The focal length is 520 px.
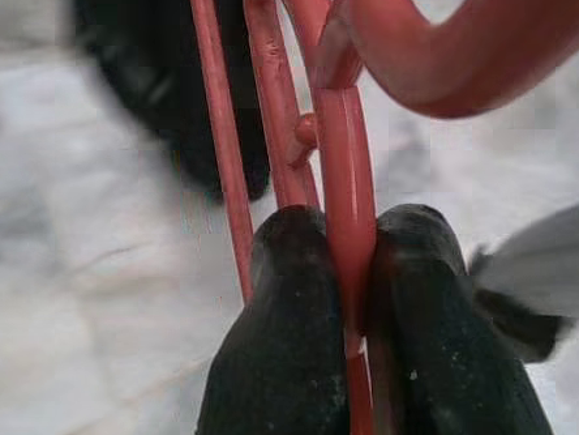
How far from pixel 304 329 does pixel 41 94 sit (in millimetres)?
944

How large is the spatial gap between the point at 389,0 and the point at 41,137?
2.952 feet

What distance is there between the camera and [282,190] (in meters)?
0.124

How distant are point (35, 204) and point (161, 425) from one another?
0.393 metres

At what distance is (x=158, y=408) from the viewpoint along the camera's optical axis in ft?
2.359

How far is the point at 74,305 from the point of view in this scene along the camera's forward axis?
0.767 m

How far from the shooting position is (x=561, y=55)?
0.194 ft

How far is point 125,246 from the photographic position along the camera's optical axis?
2.629 feet

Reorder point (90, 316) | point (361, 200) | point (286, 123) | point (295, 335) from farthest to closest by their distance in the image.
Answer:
point (90, 316) → point (286, 123) → point (361, 200) → point (295, 335)

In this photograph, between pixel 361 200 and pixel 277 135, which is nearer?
pixel 361 200

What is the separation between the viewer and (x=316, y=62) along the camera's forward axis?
84mm

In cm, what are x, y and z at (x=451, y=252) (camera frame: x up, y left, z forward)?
(-0.5, -2.5, 8.0)

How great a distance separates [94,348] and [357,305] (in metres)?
0.739

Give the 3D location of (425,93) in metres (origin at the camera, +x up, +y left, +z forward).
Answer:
(0.016, -0.018, 0.067)

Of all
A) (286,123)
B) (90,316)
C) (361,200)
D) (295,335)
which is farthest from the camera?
(90,316)

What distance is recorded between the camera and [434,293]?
2.65 inches

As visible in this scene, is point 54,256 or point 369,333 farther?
point 54,256

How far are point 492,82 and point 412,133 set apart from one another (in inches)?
34.72

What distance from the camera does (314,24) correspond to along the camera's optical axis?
9.3 cm

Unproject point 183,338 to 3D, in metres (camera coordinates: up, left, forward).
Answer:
(-0.174, 0.151, 0.754)

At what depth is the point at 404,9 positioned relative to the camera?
0.070 metres

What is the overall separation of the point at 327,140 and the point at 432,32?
0.083 feet

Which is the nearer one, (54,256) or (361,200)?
(361,200)
